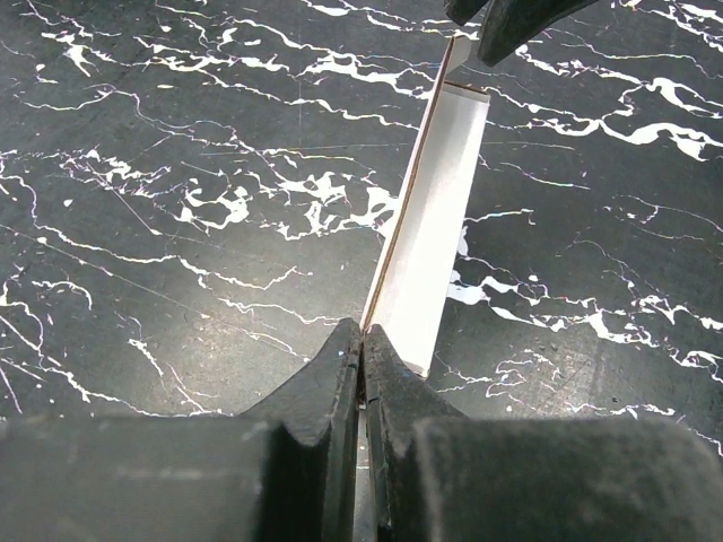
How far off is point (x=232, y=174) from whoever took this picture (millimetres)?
Maybe 297 millimetres.
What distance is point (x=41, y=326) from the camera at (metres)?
Approximately 0.257 metres.
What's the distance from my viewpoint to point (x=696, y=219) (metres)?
0.273 metres.
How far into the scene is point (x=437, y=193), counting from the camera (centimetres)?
Looks like 18.9 centimetres.
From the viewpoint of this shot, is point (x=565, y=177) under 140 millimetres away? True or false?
False
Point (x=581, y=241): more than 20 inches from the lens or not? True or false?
False
